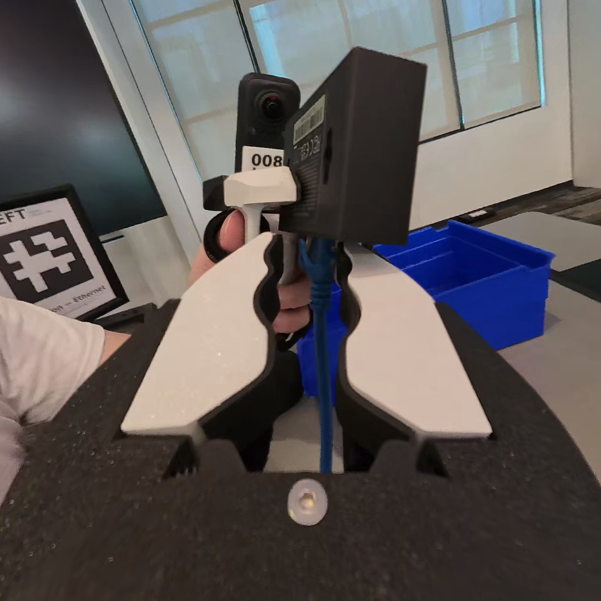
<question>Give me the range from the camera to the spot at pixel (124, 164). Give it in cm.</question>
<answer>Somewhere near 145.4cm.</answer>
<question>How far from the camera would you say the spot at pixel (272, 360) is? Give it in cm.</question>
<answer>It's 7.7cm away.</answer>
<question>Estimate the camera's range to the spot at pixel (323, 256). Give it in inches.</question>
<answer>It's 5.2in away.</answer>
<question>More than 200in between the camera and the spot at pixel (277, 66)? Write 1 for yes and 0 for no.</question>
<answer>0</answer>
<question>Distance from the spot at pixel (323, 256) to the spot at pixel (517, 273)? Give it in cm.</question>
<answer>Straight line: 29.8cm.</answer>
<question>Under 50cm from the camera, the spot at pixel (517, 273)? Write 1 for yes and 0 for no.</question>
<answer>1</answer>
